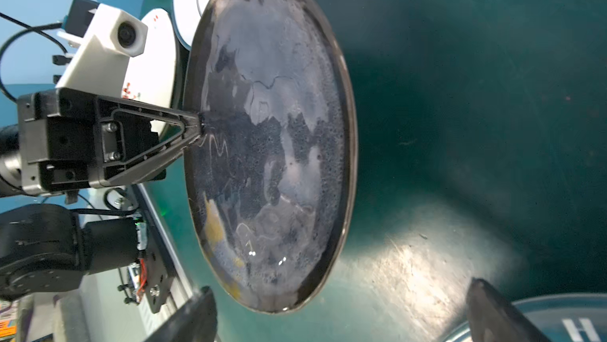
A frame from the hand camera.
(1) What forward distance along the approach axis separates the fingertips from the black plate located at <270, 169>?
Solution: Around 66 mm.
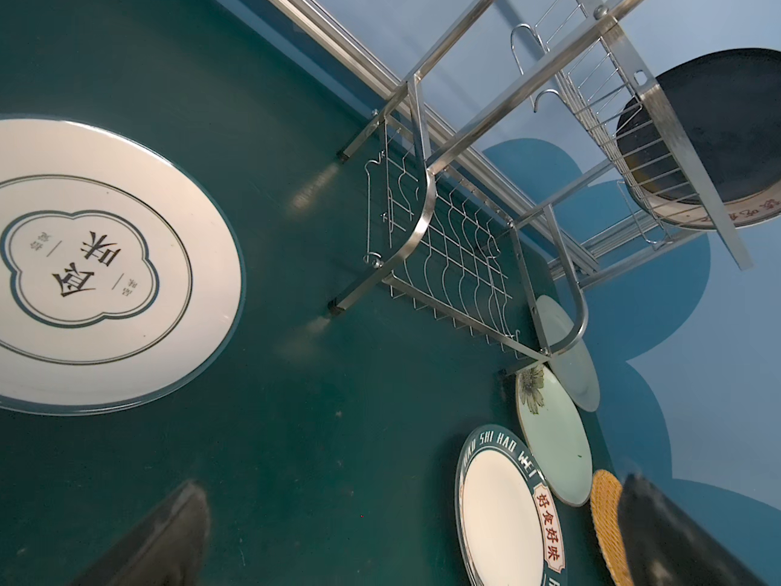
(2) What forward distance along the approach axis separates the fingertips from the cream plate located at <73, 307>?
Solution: Around 150 mm.
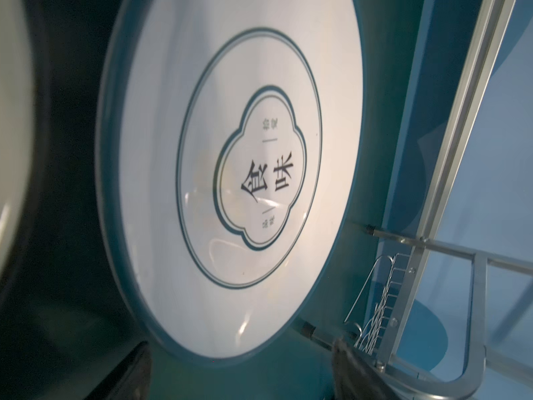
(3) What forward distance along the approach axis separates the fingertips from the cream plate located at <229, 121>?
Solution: Around 41 mm.
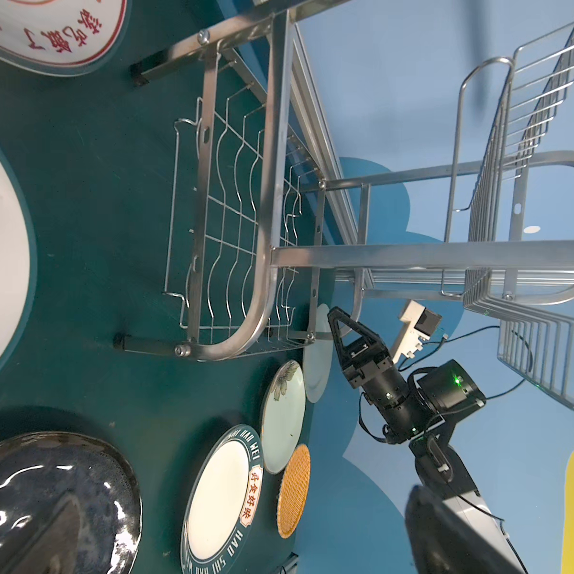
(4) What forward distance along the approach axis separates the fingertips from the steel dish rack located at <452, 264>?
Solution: Around 121 mm.
